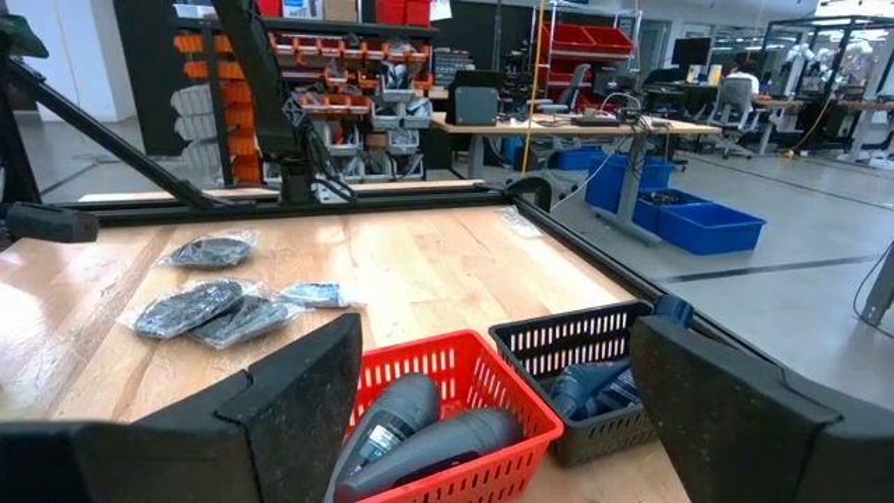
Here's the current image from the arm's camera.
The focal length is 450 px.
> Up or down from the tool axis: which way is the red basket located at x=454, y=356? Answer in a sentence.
To aim directly at the red basket located at x=454, y=356, the end effector must shift, in its own frame, down.
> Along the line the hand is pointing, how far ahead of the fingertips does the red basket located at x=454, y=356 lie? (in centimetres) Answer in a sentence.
Along the tool axis, the red basket located at x=454, y=356 sits beyond the tool tip by 18.3 centimetres.
